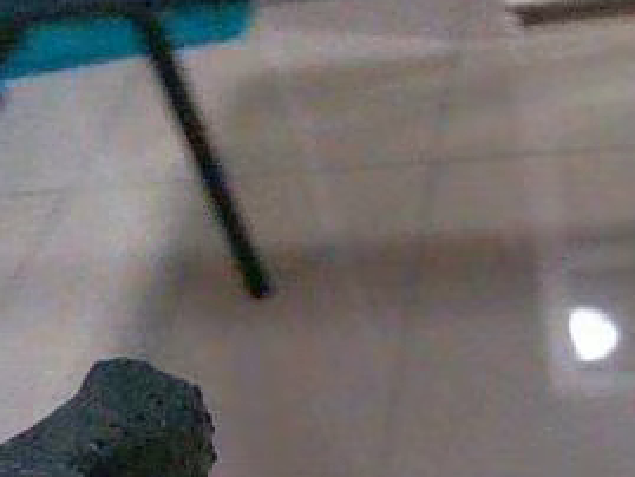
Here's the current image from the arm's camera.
The camera is separated from the spot at pixel (166, 395) by 4 in.
The estimated depth of the spot at pixel (149, 402) from the camera is 4 in.
Comparing how far the spot at pixel (164, 447) and the spot at pixel (541, 303) are from the camera, the nearer is the spot at pixel (164, 447).
The spot at pixel (164, 447) and the spot at pixel (541, 303) are 38 in apart.
